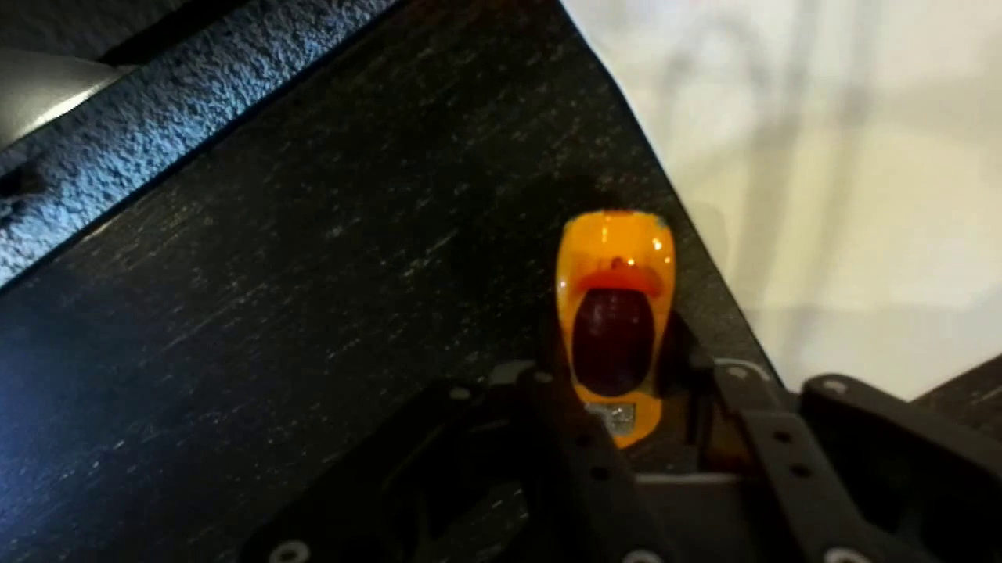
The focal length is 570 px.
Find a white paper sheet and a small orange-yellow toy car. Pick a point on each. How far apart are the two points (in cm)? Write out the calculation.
White paper sheet: pixel (816, 104), depth ≈ 15.7 cm
Small orange-yellow toy car: pixel (617, 245), depth ≈ 14.2 cm
Gap across the image ≈ 7.0 cm
Depth gap = 15.7 - 14.2 = 1.5 cm
Total distance = sqrt(gap across the image^2 + depth gap^2) = sqrt(7.0^2 + 1.5^2) = 7.2 cm
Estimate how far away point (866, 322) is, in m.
0.174
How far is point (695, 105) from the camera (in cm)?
15.7
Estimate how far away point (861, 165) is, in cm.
16.1
